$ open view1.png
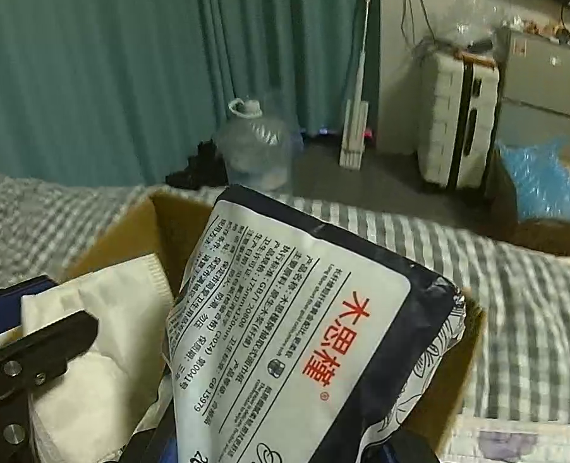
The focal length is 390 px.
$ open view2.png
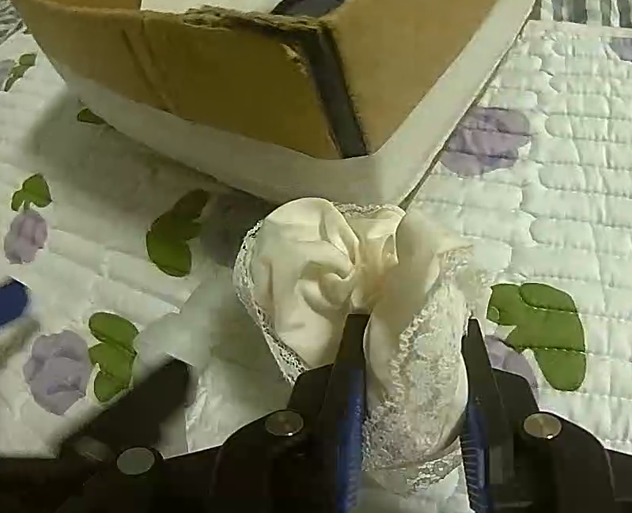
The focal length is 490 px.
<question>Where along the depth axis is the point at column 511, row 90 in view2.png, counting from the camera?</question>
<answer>That's 21.5 centimetres.</answer>
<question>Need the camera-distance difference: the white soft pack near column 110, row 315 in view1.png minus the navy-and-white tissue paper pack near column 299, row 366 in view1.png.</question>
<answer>7.0 centimetres behind.</answer>
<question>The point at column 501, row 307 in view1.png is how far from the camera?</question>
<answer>It's about 29.8 centimetres away.</answer>
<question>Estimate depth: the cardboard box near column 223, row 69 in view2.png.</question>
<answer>12.6 centimetres or so.</answer>
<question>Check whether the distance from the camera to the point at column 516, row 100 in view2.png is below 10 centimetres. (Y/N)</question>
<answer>N</answer>
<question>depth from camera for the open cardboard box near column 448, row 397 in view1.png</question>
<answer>About 14.6 centimetres.</answer>
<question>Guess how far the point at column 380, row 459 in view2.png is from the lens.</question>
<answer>The camera is 10.4 centimetres from the point at column 380, row 459 in view2.png.</answer>
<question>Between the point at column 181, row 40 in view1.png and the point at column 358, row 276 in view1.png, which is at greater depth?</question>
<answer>The point at column 181, row 40 in view1.png is further away.</answer>
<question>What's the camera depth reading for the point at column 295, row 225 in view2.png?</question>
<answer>Roughly 13.3 centimetres from the viewpoint.</answer>
